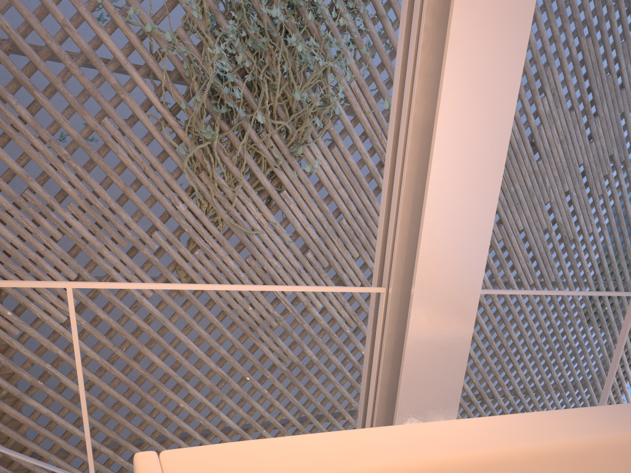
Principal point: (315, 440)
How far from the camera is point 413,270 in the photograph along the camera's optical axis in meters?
0.98

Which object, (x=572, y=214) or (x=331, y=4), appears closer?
(x=331, y=4)

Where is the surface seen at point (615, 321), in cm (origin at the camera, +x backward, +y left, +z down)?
(-396, -234, -92)

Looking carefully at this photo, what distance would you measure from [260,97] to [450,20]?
5.18 feet

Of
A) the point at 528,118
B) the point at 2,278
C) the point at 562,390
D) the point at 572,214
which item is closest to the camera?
the point at 2,278

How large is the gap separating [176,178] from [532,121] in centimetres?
200

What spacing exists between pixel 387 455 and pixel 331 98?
199 cm

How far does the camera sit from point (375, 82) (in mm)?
2305

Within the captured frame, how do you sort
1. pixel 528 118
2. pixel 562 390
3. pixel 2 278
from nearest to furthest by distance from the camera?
pixel 2 278
pixel 528 118
pixel 562 390

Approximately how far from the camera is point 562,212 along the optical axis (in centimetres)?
314

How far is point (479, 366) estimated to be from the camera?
10.9ft

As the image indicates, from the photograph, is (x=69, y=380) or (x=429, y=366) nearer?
(x=429, y=366)

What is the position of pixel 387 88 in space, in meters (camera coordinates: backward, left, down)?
(-2.39, -0.34, -1.66)

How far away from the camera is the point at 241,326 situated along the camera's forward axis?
2.43 metres

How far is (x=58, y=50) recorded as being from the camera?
68.4 inches

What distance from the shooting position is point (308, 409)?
4.37 meters

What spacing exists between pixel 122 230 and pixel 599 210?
2973 mm

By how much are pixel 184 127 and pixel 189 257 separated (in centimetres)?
49

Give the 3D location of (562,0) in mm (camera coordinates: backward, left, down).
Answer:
(-2576, -1257, -2236)

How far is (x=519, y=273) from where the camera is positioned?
3170mm

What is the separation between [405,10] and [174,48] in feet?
4.84

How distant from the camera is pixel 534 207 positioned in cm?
304

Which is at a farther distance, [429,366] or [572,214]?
[572,214]
